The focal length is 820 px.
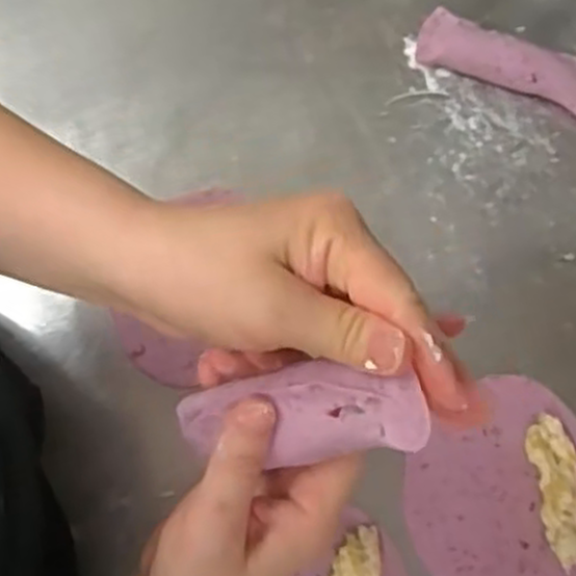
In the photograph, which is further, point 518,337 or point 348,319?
point 518,337

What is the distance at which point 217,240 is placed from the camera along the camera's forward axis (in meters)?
0.296

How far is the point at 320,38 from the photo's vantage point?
2.240 ft

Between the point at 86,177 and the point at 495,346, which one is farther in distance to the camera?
the point at 495,346

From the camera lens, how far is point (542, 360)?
61.5cm

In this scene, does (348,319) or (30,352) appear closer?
(348,319)

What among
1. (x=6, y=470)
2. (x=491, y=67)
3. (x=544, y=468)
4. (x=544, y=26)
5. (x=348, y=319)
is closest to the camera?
(x=348, y=319)

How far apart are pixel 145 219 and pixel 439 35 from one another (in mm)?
436

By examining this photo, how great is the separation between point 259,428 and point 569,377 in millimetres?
379

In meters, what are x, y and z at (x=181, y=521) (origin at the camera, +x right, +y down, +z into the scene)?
(-0.040, 0.088, 0.312)

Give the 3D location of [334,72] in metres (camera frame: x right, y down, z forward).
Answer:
(0.038, -0.177, 0.679)

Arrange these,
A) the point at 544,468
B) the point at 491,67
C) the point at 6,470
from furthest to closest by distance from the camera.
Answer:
the point at 491,67 → the point at 544,468 → the point at 6,470

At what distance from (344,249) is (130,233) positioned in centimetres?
8.0

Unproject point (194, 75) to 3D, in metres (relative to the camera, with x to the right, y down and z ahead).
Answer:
(-0.077, -0.175, 0.683)

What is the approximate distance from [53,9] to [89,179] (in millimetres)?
424

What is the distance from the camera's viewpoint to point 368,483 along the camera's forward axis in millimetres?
589

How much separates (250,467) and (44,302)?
0.349 meters

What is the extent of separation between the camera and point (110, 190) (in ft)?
1.050

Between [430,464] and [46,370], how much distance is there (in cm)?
28.7

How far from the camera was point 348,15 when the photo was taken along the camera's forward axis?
0.686 metres

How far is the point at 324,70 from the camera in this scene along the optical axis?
68.0 cm

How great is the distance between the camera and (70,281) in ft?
1.069

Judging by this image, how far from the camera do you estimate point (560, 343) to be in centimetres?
62.1
